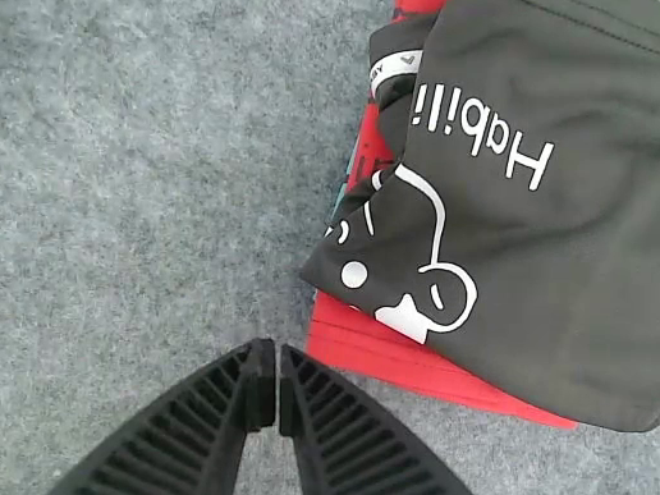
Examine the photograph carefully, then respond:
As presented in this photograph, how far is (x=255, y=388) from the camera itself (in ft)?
0.403

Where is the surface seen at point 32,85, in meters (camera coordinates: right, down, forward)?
(-0.124, -0.068, 0.240)

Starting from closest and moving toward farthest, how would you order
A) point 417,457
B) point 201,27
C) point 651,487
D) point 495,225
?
point 417,457 → point 495,225 → point 201,27 → point 651,487

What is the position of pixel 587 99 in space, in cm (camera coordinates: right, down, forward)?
(10.0, -5.7, 22.9)

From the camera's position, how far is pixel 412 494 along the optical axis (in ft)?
0.280

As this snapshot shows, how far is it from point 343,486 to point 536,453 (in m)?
0.247

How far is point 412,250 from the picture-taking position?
229 millimetres

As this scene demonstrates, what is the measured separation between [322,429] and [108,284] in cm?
17.2

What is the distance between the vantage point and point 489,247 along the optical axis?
0.757 ft

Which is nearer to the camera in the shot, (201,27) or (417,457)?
(417,457)

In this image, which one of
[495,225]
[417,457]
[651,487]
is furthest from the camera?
[651,487]

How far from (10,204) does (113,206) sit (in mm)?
40

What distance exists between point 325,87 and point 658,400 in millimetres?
194

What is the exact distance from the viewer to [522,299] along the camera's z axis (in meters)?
0.227

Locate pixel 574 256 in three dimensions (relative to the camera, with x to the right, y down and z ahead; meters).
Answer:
(0.095, 0.004, 0.227)

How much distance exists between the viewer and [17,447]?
0.235 meters

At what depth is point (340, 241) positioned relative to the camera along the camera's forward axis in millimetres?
226

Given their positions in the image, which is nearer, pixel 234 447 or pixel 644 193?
pixel 234 447

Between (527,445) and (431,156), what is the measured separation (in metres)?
0.175

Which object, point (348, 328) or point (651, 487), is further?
point (651, 487)

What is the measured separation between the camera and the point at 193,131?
25.7cm

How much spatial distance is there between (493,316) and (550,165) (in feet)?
0.208

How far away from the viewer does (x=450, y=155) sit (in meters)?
0.210
